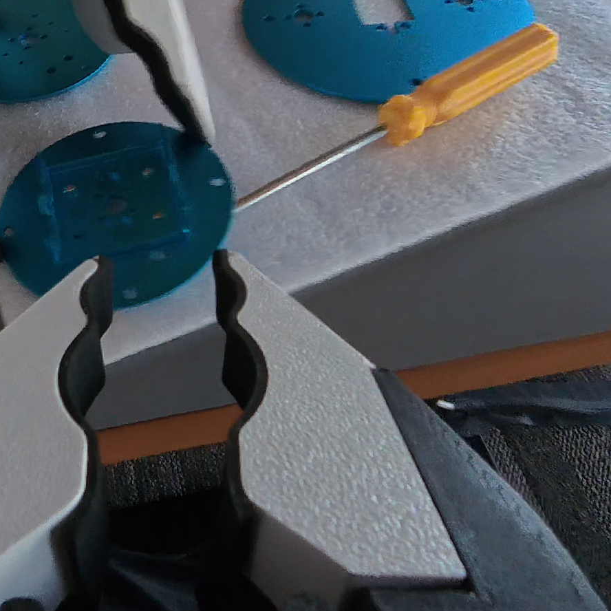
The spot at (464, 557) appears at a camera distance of 2.8 in.
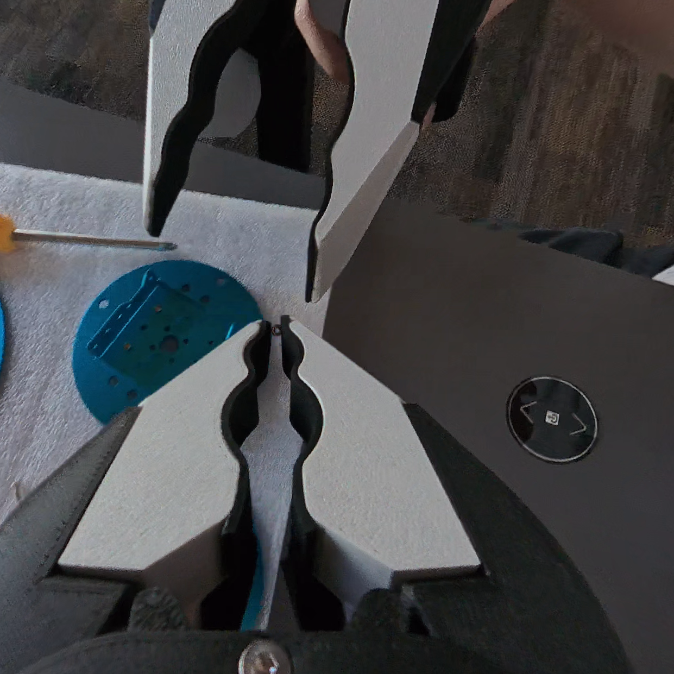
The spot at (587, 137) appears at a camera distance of 47.4 in.
